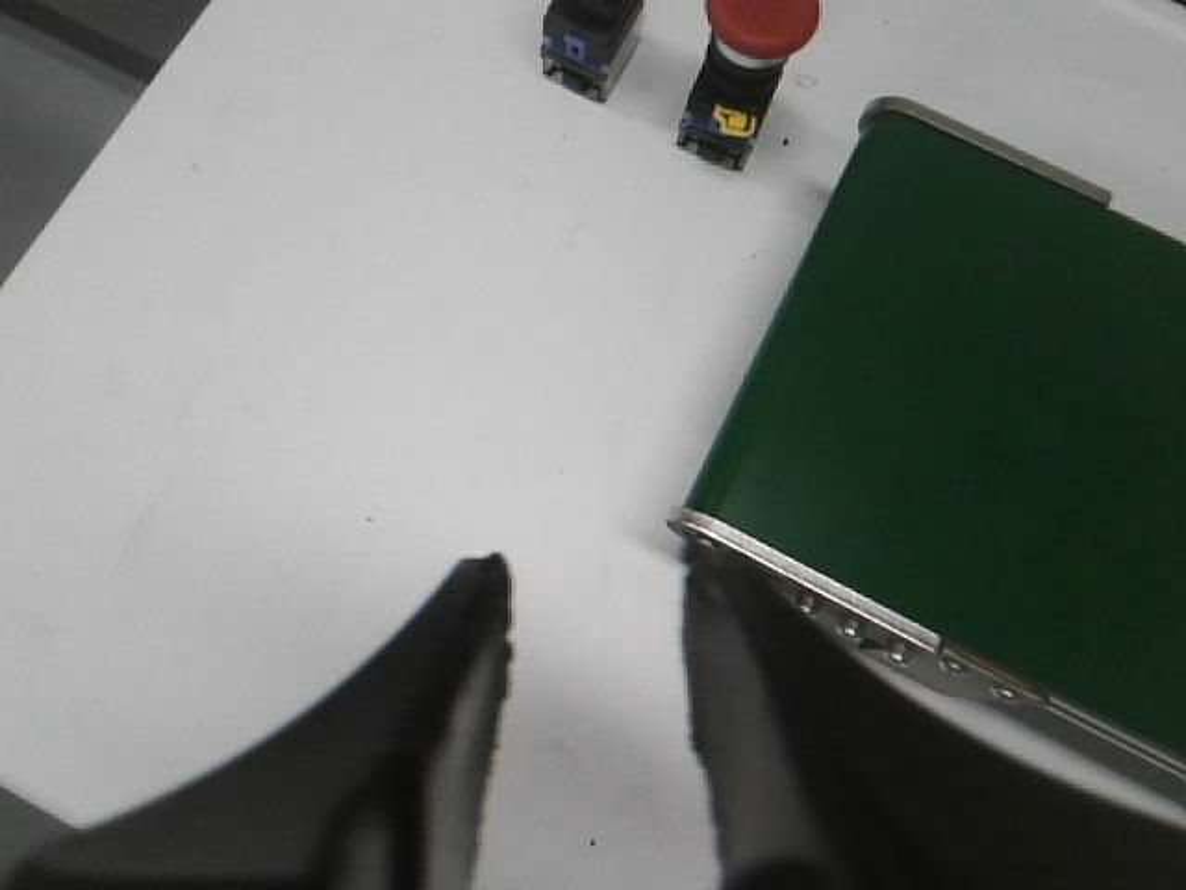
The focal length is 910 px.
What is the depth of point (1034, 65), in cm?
39.2
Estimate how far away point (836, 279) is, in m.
0.288
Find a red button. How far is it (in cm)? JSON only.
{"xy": [784, 32], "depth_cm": 30.1}
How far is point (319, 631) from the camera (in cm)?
31.5
